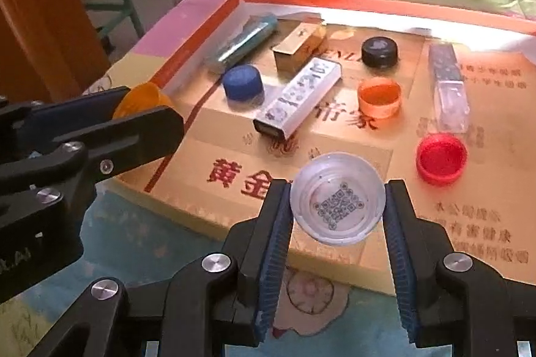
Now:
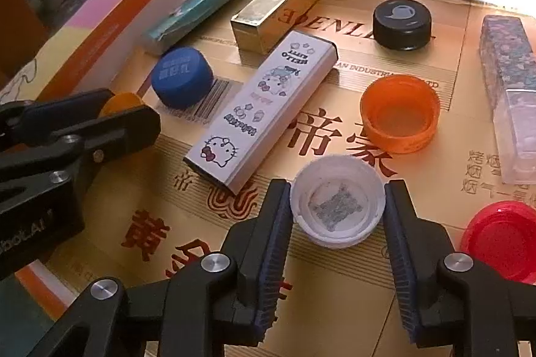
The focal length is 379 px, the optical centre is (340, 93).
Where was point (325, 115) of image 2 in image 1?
[335, 102]
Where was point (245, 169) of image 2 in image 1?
[293, 127]
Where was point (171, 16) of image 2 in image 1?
[226, 47]
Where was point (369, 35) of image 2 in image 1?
[359, 59]
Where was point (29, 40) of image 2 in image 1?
[97, 63]
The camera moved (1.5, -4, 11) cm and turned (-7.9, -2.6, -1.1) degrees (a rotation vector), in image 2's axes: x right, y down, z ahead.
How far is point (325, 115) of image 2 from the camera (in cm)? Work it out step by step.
In image 1: (335, 102)
Lens distortion: small
Without the rotation = (335, 102) rotated by (7.9, 2.6, 1.1) degrees = (353, 50)
Disparity in y = 50 − 115 = -65 px
Pixels from centre = 50 − 93 = -43 px
Depth = (focal length × move down − pixels from centre × move ahead) / disparity = (379 × (-4) − (-43) × 11) / (-65) = (-1516 − (-473)) / (-65) = -1043 / (-65) = 16.0 cm
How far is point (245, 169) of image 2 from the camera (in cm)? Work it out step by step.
In image 1: (293, 127)
Lens distortion: small
Without the rotation = (293, 127) rotated by (7.9, 2.6, 1.1) degrees = (310, 74)
Disparity in y = 74 − 169 = -95 px
Pixels from centre = 74 − 93 = -19 px
Depth = (focal length × move down − pixels from centre × move ahead) / disparity = (379 × (-4) − (-19) × 11) / (-95) = (-1516 − (-209)) / (-95) = -1307 / (-95) = 13.8 cm
